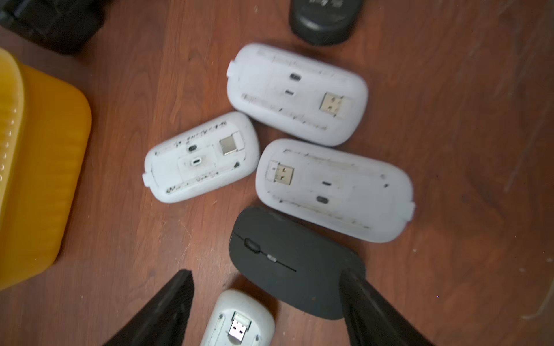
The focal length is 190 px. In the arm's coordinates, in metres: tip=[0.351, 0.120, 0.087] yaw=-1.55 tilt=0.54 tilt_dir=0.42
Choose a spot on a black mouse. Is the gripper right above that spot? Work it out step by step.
Black mouse: at (288, 263)
Spot straight below the gripper: (287, 238)
Offset right in the image: about 0.001 m
Offset up in the image: about -0.019 m
Image right, in the arm's axes = (cos(yaw), sin(yaw)) = (cos(-1.55), sin(-1.55)) = (0.021, -1.000)
Image up, in the arm's axes = (-sin(yaw), cos(yaw)) = (1.000, 0.021)
Move = offset right * image right + offset up * image up = 0.001 * (0.021, -1.000) + (-0.019) * (1.000, 0.021) = (-0.019, -0.001) m
Target = tip + move = (0.351, 0.120) + (-0.019, -0.001) = (0.332, 0.119) m
Distance to move = sqrt((-0.019)^2 + (-0.001)^2) = 0.019 m
Lined up (within 0.02 m)? 0.019 < 0.02, so yes
